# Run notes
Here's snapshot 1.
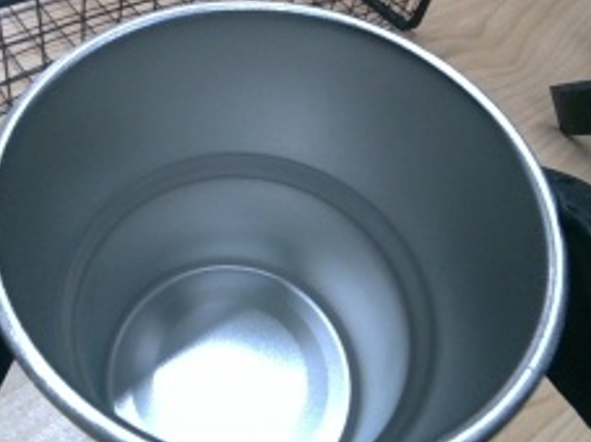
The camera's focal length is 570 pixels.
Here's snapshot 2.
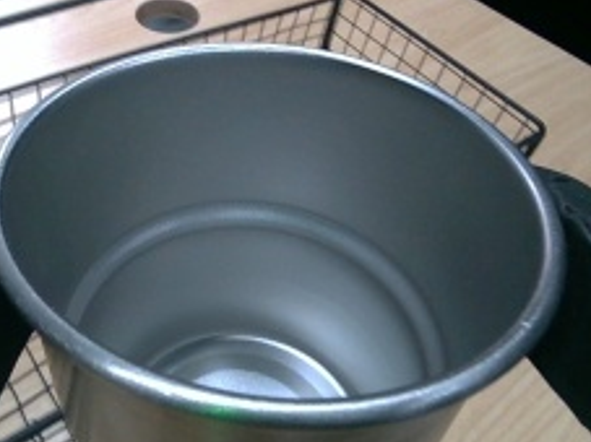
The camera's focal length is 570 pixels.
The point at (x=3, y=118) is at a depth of 32.6 cm.
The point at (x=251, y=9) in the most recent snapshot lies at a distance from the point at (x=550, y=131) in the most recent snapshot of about 23.9 cm.
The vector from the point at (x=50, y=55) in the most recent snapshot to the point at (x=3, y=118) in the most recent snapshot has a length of 7.0 cm.
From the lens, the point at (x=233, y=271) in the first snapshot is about 12.4 cm away.
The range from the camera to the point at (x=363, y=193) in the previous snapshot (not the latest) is 10.9 cm.
